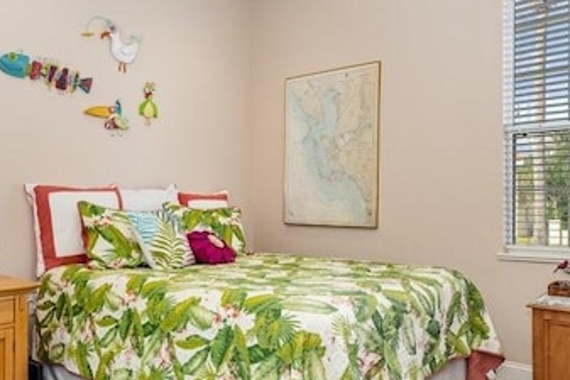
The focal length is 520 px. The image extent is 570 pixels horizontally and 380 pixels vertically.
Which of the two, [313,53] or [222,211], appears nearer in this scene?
[222,211]

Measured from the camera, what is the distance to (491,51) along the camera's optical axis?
3.32m

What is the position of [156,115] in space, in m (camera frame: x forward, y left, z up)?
(3.78, 0.94, 0.54)

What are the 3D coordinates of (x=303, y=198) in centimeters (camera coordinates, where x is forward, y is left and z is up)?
(418, -15, -7)

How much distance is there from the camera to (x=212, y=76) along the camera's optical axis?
4.26 m

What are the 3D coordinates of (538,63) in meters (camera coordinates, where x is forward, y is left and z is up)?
(3.24, -1.55, 0.77)

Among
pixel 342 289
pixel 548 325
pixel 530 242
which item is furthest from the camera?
pixel 530 242

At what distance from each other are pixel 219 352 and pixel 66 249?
1510 mm

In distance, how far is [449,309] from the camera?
8.28 feet

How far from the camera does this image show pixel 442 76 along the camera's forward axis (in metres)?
3.52

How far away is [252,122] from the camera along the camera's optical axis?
4598 mm

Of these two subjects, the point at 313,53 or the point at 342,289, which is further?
the point at 313,53

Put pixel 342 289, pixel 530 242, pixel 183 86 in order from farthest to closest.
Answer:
1. pixel 183 86
2. pixel 530 242
3. pixel 342 289

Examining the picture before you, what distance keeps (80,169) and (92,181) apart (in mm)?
111

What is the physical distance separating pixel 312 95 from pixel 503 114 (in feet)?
4.82

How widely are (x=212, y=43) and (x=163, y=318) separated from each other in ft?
9.01

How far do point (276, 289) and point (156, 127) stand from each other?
82.2 inches

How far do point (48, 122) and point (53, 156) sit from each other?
20 cm

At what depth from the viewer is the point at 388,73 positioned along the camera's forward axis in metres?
3.76

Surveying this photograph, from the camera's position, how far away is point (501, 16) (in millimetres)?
3306

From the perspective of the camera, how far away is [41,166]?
3084mm

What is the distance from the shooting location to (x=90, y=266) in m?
2.82

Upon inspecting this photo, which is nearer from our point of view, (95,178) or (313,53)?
(95,178)
